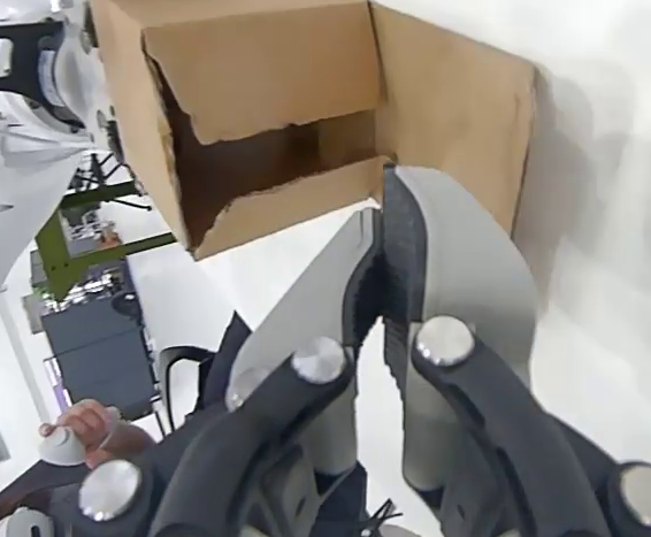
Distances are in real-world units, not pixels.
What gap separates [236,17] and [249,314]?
14.72 inches

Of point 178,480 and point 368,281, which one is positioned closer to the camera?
point 178,480

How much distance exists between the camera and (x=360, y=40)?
0.183m

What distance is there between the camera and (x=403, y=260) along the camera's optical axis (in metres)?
0.105

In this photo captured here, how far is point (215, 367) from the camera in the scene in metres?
0.952

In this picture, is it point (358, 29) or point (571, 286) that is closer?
point (571, 286)

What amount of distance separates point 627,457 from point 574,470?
0.338 ft

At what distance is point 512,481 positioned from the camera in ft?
0.224

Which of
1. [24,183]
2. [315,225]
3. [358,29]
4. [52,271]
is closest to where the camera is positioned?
[358,29]

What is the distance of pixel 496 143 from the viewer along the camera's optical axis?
0.146m

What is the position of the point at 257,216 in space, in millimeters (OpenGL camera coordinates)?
(-25, 20, -201)

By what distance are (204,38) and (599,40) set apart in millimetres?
114

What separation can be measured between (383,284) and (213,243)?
10.5cm

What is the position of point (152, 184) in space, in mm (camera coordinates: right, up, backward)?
(-68, 34, -220)

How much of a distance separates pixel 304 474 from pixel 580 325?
9.8 centimetres

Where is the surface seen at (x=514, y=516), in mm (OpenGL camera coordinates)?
(23, -31, -68)

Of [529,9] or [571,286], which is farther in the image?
[571,286]

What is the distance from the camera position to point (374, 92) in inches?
7.57

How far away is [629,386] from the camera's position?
140 mm

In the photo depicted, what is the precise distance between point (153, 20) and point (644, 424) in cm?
18.2

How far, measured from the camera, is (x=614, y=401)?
0.482ft

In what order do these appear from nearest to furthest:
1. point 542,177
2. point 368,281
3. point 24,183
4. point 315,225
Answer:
point 368,281 → point 542,177 → point 315,225 → point 24,183

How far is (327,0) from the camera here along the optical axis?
0.180 meters
